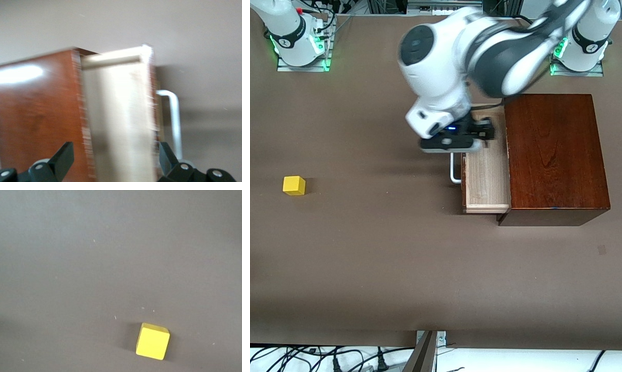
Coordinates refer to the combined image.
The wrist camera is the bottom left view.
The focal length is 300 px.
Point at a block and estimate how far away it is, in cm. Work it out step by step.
Location: (152, 342)
Edges: (149, 357), (157, 325)
Size in pixels = √((157 − 149)² + (357 − 325)²) = 33 px
Actual size ≈ 5.7 cm
Depth = focal length × actual size / size in pixels = 300 × 5.7 / 33 = 51.8 cm
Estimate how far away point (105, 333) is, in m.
0.563
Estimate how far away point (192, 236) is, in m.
0.543
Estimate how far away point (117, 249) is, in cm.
54.1
